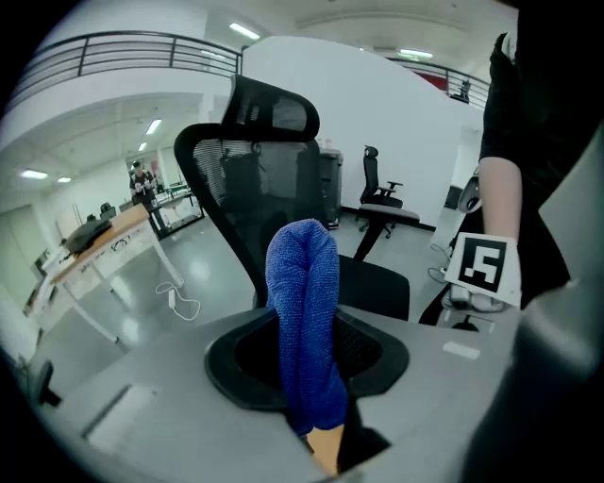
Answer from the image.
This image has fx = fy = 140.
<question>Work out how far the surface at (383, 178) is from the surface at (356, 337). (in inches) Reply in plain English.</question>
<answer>Just about 96.1 inches.</answer>
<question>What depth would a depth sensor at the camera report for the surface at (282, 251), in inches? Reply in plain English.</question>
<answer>Maybe 4.1 inches.</answer>
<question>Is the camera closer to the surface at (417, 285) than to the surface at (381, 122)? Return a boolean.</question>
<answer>True</answer>
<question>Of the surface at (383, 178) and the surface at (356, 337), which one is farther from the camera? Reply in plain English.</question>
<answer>The surface at (383, 178) is the farther one.</answer>
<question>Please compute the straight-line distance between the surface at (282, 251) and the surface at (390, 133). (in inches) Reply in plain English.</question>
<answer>Just about 96.6 inches.</answer>
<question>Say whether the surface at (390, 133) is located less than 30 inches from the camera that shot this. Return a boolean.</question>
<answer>False</answer>
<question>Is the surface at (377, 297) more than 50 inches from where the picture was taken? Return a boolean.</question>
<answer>False</answer>
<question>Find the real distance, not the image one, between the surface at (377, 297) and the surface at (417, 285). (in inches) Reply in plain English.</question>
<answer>Roughly 41.1 inches in a straight line.</answer>
